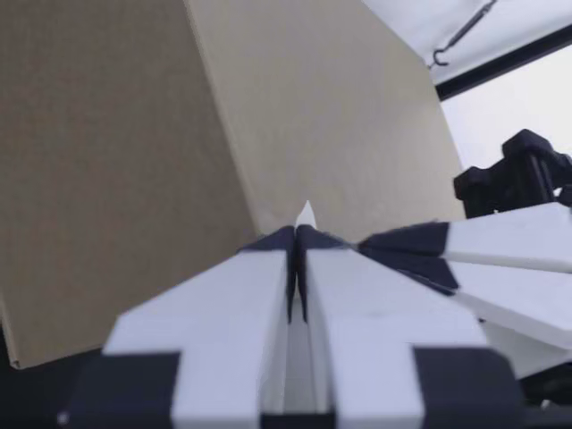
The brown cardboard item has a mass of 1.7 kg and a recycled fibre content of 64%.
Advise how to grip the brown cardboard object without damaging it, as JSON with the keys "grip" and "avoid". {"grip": "hold it by an edge with gentle, even pressure", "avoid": "squeezing hard enough to crease or dent the cardboard"}
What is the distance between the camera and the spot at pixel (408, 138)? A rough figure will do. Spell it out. three hundred seventy-three millimetres
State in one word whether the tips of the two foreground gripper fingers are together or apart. Together
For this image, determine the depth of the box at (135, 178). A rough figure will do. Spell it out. one hundred eighty-seven millimetres
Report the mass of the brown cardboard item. 1.7 kg
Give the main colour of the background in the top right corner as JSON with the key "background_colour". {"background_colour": "white"}
